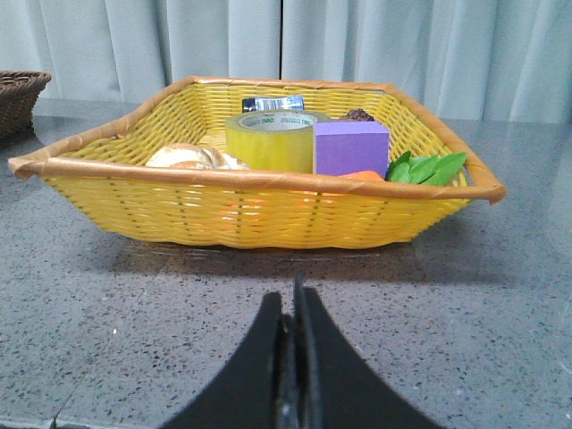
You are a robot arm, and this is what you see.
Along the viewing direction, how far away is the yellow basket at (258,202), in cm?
The depth is 26.1 centimetres.
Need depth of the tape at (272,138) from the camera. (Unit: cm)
Close to 40.5 centimetres.
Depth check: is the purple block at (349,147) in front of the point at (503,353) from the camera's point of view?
No
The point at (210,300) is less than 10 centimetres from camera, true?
No
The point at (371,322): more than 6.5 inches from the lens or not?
Yes
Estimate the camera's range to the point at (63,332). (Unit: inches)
Somewhere near 9.5 inches.
